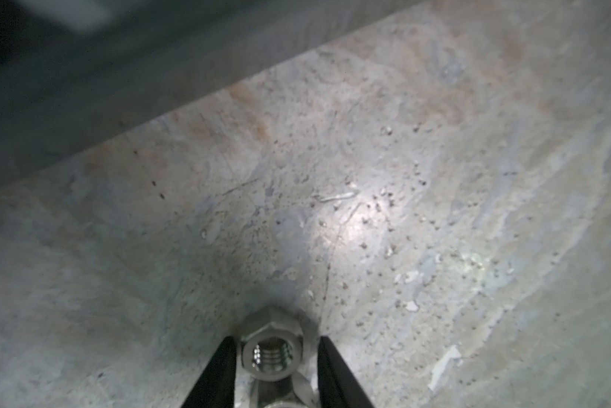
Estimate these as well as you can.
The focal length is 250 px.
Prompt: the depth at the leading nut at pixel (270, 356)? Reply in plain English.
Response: Roughly 91 mm from the viewpoint.

